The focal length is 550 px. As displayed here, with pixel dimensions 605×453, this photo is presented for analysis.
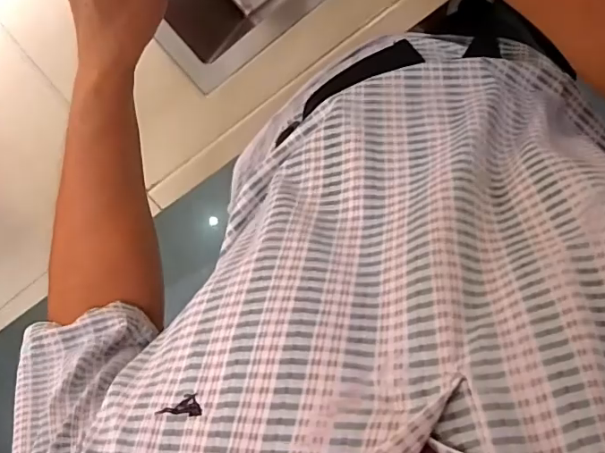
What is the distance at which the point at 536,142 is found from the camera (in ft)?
0.950

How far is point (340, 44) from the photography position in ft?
1.771

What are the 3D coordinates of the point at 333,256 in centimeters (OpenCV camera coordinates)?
(1.5, 1.5, 26.9)

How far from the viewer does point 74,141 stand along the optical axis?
372 millimetres

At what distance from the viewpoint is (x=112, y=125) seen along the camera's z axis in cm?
37.1

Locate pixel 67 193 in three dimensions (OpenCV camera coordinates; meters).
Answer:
(-0.176, -0.021, 0.386)

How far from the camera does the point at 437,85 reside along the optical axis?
342 mm

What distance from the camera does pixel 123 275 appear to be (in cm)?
39.5

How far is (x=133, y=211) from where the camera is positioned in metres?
0.405

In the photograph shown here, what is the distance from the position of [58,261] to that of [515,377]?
1.115 feet

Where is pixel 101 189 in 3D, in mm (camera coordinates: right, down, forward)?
(-144, -25, 376)

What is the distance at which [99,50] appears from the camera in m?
0.346

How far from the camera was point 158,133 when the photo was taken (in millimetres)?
626
